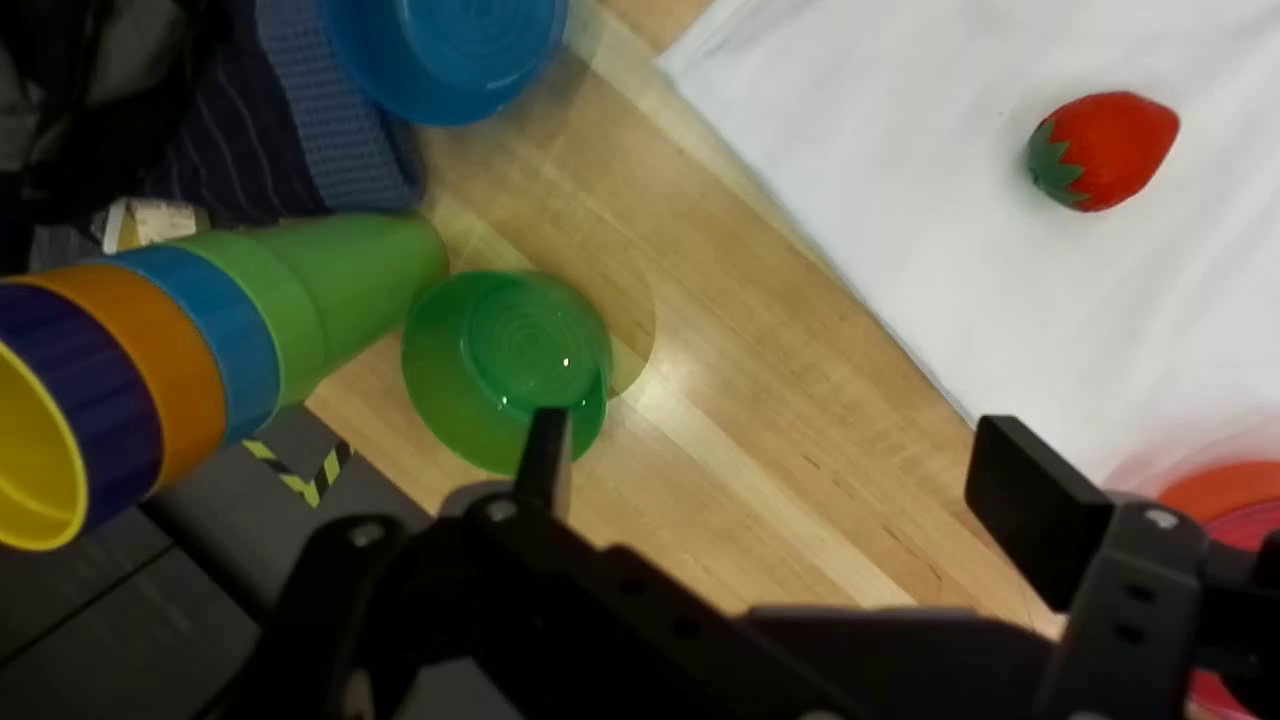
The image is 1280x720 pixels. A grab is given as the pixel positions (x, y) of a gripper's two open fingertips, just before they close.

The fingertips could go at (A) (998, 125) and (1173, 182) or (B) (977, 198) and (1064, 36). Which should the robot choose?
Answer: A

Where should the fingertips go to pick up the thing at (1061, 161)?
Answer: [[1031, 216], [1154, 66]]

